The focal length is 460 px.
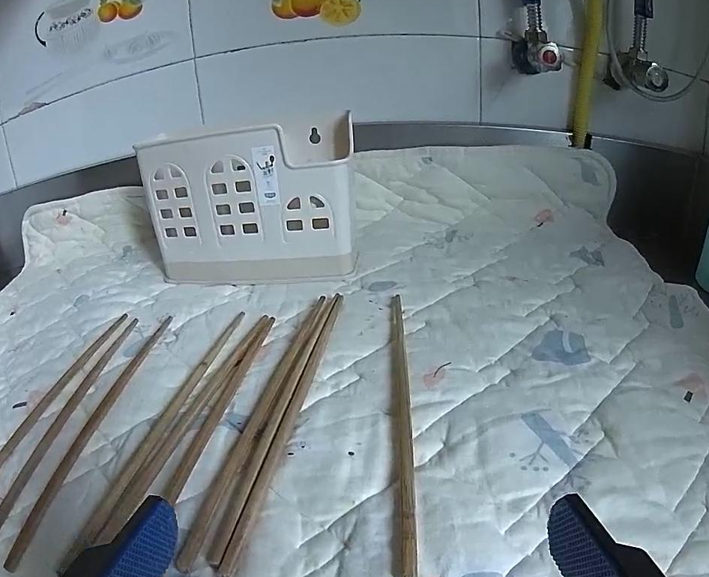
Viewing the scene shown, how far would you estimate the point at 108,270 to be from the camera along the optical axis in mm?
484

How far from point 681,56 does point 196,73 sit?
0.608 meters

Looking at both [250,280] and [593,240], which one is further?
[593,240]

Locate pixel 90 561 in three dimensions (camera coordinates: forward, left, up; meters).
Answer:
(0.068, 0.053, -0.051)

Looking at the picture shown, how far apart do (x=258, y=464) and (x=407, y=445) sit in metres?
0.079

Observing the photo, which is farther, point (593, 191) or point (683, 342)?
point (593, 191)

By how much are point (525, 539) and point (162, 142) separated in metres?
0.394

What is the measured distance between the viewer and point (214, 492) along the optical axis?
20.8 centimetres

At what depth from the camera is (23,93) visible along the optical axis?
1.625 ft

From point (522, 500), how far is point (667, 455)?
97 millimetres

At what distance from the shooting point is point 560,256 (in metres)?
0.438

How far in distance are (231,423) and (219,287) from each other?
7.15 inches

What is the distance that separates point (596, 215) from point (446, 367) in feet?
1.189

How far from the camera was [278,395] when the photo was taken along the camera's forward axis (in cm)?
27.6

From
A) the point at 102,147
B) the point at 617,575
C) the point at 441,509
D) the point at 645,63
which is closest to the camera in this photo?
the point at 617,575

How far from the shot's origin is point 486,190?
1.684 ft

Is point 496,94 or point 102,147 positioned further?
point 102,147

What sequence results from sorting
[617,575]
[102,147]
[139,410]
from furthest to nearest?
[102,147], [139,410], [617,575]

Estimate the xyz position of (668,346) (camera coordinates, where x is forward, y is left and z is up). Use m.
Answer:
(0.290, -0.238, -0.033)

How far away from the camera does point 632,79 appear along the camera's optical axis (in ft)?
1.424

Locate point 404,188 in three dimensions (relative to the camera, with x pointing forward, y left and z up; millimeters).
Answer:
(523, -56, 116)

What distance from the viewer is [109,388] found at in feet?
0.966

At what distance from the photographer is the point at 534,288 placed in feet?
1.245
